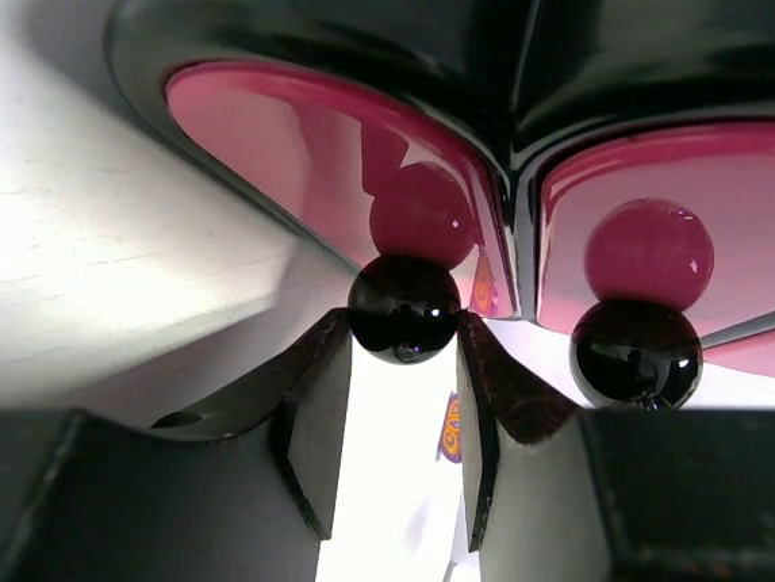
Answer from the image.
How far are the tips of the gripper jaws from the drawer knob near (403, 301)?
0.7 inches
